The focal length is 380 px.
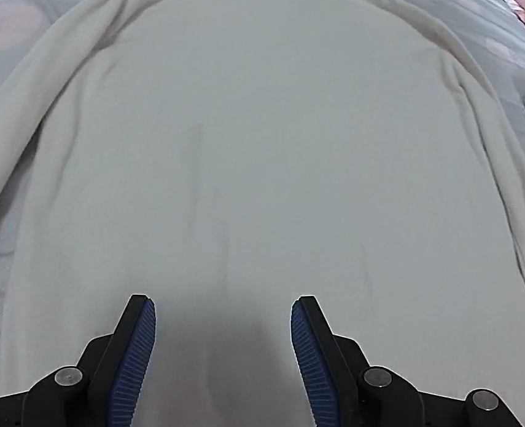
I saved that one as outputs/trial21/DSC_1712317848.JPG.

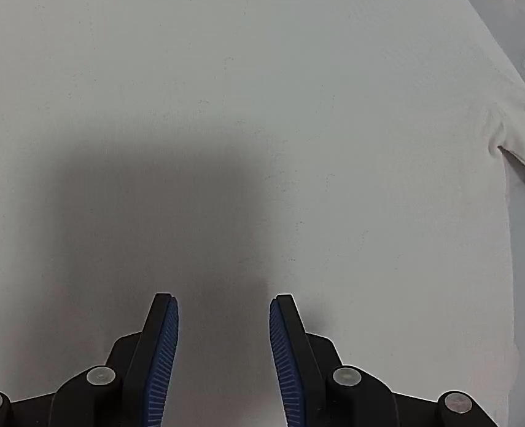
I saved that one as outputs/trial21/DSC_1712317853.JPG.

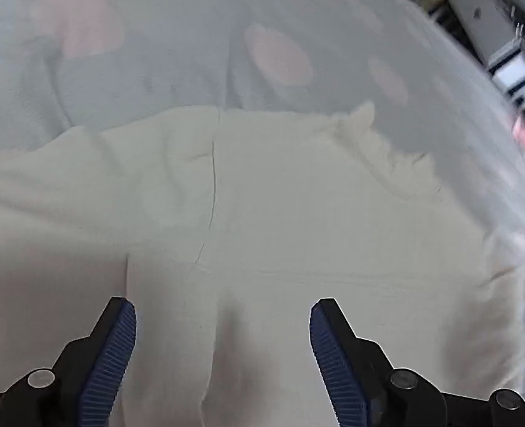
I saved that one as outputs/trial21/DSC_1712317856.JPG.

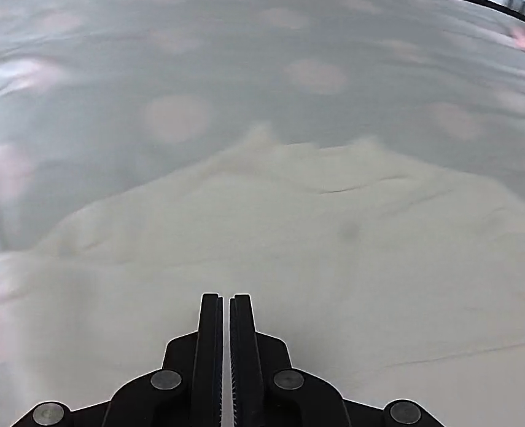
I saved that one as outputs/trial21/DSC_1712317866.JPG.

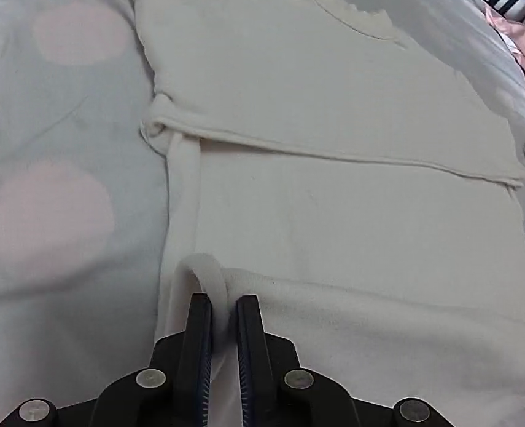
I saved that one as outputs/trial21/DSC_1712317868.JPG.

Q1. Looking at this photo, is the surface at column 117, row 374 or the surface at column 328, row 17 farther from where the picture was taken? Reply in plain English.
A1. Checking the surface at column 117, row 374 against the surface at column 328, row 17, the farther from the camera turns out to be the surface at column 328, row 17.

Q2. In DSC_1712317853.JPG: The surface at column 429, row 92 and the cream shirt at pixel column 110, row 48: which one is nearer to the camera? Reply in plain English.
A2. Of the surface at column 429, row 92 and the cream shirt at pixel column 110, row 48, the lower depth value goes to the cream shirt at pixel column 110, row 48.

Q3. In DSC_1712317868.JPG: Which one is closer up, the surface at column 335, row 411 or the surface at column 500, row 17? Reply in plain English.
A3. Comparing how far the surface at column 335, row 411 and the surface at column 500, row 17 are from the camera, the nearer is the surface at column 335, row 411.

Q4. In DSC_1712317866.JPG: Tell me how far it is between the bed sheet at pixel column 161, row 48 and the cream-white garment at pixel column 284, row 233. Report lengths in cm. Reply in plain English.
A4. A straight line from the bed sheet at pixel column 161, row 48 to the cream-white garment at pixel column 284, row 233 would be 28.8 cm long.

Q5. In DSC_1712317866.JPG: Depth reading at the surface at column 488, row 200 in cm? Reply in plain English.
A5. The surface at column 488, row 200 sits 35.0 cm from the camera.

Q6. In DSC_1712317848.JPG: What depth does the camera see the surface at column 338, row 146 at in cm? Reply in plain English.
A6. Relative to the camera, the surface at column 338, row 146 sits at a depth of 26.6 cm.

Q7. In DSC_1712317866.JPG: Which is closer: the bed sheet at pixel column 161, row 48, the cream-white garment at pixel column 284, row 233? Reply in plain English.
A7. Between the bed sheet at pixel column 161, row 48 and the cream-white garment at pixel column 284, row 233, the one that comes first in depth is the cream-white garment.

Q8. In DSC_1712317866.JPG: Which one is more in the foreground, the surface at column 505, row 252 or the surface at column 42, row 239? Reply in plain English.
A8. For the surface at column 505, row 252 versus the surface at column 42, row 239, closer to the camera is the surface at column 42, row 239.

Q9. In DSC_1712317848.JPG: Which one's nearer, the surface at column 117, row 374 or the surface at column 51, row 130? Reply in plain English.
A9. When the surface at column 117, row 374 and the surface at column 51, row 130 are compared by distance to the camera, the closer is the surface at column 117, row 374.

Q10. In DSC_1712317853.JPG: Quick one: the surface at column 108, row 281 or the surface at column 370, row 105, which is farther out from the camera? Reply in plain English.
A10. In terms of distance to the camera, between the surface at column 370, row 105 and the surface at column 108, row 281 the larger belongs to the surface at column 370, row 105.

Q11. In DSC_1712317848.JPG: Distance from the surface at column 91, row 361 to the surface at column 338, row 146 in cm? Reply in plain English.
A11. In the real scene, the surface at column 338, row 146 and the surface at column 91, row 361 are separated by 22.4 cm, point to point.

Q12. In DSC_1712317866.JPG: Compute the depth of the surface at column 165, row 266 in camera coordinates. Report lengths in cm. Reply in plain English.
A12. Along the camera's viewing axis, the surface at column 165, row 266 is 26.1 cm out.

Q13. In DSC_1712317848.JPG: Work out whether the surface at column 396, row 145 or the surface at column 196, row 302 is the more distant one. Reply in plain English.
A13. Of the surface at column 396, row 145 and the surface at column 196, row 302, the more remote from the camera is the surface at column 396, row 145.

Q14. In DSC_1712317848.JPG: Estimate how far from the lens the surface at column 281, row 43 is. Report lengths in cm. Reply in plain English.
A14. The surface at column 281, row 43 has a depth from the camera of 30.0 cm.

